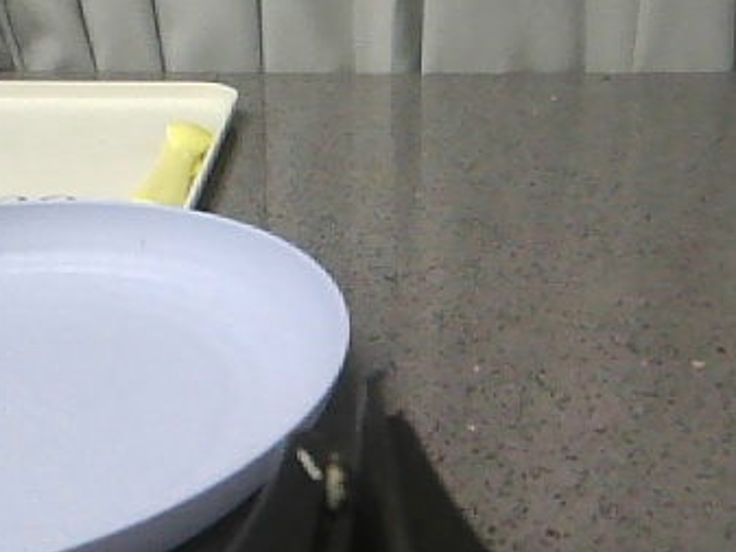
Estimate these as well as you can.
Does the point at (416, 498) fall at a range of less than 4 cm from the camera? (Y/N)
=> N
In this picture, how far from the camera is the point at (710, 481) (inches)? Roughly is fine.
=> 12
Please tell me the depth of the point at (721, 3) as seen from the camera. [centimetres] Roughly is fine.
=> 73
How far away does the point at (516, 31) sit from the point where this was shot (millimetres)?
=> 744
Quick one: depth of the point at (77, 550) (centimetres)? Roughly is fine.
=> 23
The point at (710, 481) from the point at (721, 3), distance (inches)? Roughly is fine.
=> 20
